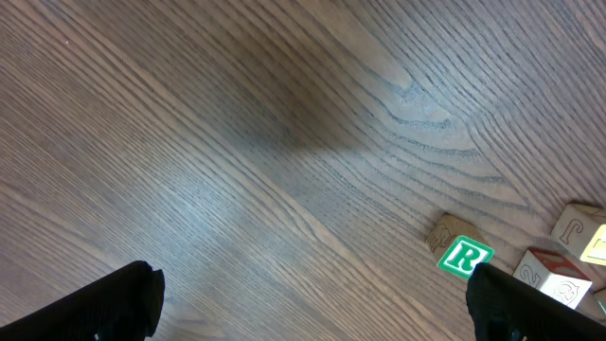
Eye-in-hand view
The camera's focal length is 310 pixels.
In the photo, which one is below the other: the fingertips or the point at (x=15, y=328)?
The point at (x=15, y=328) appears below the fingertips in the photo.
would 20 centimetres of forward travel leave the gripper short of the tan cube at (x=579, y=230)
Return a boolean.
false
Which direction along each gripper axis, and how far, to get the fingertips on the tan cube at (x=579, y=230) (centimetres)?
Move the gripper 19.2 centimetres to the right, 5.7 centimetres down and 10.1 centimetres forward.
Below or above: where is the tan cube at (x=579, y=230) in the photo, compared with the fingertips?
The tan cube at (x=579, y=230) appears above the fingertips in the photo.
